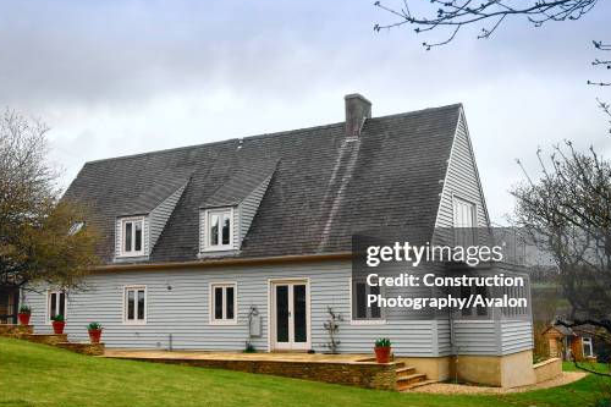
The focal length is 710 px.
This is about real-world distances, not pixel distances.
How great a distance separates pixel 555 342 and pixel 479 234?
1797 centimetres

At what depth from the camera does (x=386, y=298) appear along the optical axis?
20.2m

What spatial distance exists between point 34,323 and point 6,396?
16.6 meters

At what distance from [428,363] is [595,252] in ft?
40.2

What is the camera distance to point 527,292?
72.7 feet

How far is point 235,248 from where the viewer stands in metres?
22.6

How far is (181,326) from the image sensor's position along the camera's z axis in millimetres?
23245

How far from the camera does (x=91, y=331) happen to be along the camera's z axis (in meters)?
22.8

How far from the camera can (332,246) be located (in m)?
20.8

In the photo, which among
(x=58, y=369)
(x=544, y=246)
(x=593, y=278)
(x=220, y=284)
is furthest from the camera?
(x=220, y=284)

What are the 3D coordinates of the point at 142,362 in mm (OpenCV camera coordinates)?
(-4471, 4353, 19487)

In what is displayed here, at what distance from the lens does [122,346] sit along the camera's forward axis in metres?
24.3

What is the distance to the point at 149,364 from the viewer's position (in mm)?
18277

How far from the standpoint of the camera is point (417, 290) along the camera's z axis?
19972 millimetres

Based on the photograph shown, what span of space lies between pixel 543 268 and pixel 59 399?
26.4 ft

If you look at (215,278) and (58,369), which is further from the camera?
(215,278)

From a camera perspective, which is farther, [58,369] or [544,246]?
[58,369]

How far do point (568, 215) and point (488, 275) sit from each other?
13865 millimetres

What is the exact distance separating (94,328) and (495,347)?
12.3 m

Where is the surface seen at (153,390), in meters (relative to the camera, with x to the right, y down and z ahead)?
(-2.81, 3.46, 13.16)

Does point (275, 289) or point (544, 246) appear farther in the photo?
point (275, 289)

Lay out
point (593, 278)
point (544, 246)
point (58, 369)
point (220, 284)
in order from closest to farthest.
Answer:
point (593, 278) < point (544, 246) < point (58, 369) < point (220, 284)

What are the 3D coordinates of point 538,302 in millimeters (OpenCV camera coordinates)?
(4413, 1876, 13692)
